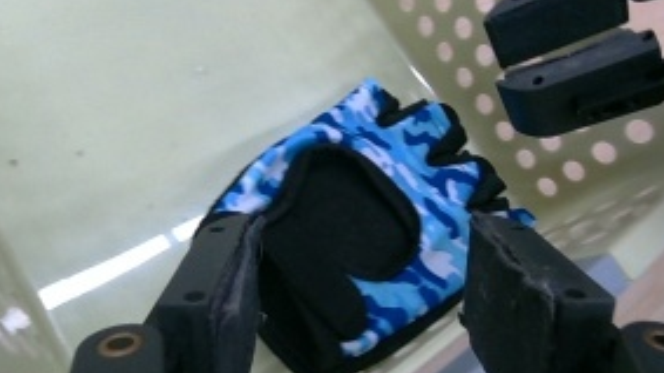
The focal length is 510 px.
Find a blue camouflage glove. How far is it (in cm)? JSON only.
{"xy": [362, 188], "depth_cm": 18.5}
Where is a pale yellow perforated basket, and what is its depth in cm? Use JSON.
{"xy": [73, 71], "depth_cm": 20.2}
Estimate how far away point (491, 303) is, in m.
0.088
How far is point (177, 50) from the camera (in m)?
0.218
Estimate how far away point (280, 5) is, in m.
0.241
